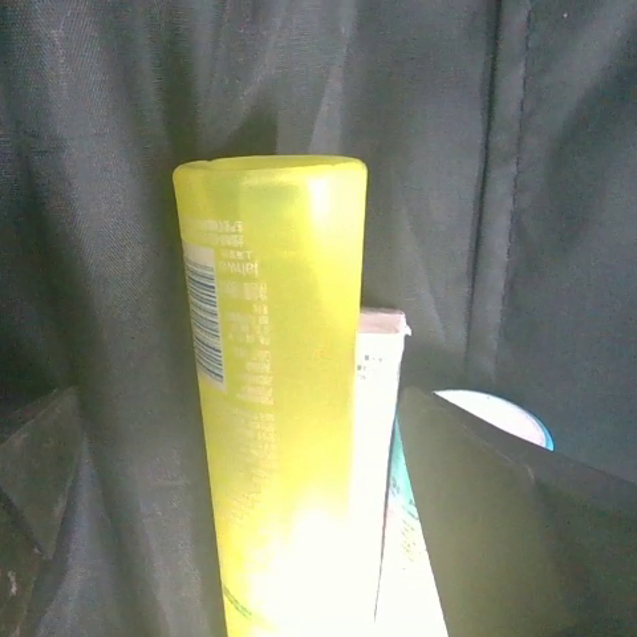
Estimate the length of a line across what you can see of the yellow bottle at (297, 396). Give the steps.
Real size: about 3.5 cm
Opposite edges: (199, 396), (353, 396)
Size in pixels = 353 - 199 = 154 px
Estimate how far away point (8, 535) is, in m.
0.103
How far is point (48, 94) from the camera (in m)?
0.112
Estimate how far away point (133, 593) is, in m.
0.166
